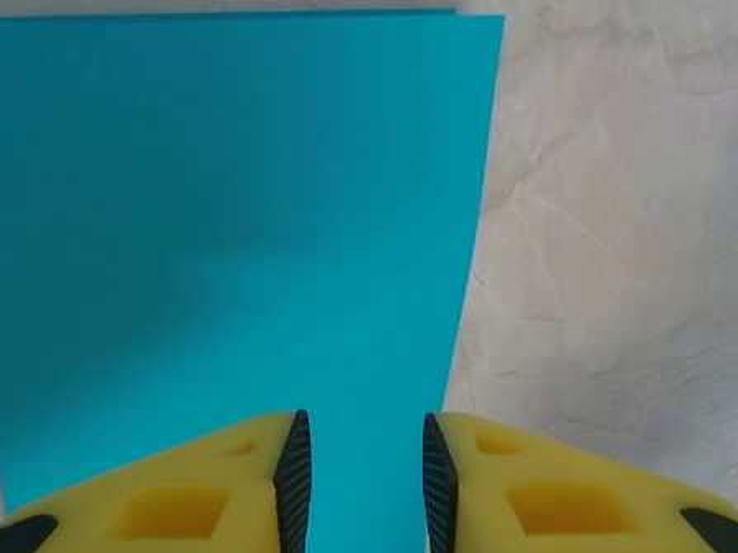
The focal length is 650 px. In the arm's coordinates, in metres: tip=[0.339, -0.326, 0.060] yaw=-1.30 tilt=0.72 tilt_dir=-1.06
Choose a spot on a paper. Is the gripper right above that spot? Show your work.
Paper: pixel (213, 248)
Going straight down, the gripper lands at: (243, 354)
Error right in the picture ≈ -0.005 m
Error up in the picture ≈ 0.022 m
Picture right, in the arm's axes = (cos(yaw), sin(yaw)) = (cos(-1.30), sin(-1.30)) = (0.267, -0.964)
Picture up, in the arm's axes = (-sin(yaw), cos(yaw)) = (0.964, 0.267)
Move = error right · picture right + error up · picture up = -0.005 · (0.267, -0.964) + 0.022 · (0.964, 0.267) = (0.020, 0.011) m
Target = tip + move = (0.339, -0.326) + (0.020, 0.011) = (0.359, -0.315) m
Length of the move = √(0.020² + 0.011²) = 0.023 m
Lined up (within 0.02 m)? 0.023 ≥ 0.02, so no
